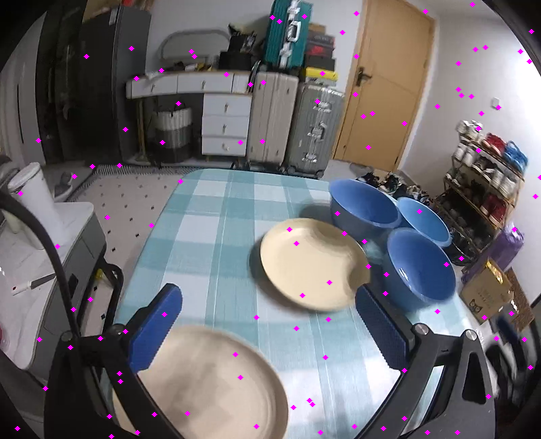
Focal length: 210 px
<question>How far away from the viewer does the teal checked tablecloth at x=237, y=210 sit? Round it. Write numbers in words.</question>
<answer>forty-five centimetres</answer>
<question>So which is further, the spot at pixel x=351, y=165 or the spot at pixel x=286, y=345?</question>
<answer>the spot at pixel x=351, y=165</answer>
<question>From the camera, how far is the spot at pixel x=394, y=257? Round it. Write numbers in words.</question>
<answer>thirty-four centimetres</answer>
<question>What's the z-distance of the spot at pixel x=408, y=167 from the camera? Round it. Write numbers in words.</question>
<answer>two hundred one centimetres</answer>
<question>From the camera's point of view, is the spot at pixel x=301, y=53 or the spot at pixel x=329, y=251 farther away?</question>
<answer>the spot at pixel x=301, y=53</answer>
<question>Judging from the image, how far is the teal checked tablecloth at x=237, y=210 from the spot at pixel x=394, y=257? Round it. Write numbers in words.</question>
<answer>thirty-four centimetres</answer>
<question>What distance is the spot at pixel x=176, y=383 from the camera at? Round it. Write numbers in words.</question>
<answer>seventeen centimetres</answer>
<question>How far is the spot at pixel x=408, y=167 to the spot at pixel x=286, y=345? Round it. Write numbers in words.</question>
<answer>two hundred fifty-six centimetres</answer>
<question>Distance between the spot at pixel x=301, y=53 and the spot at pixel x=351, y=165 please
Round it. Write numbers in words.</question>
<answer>one hundred thirty-four centimetres</answer>
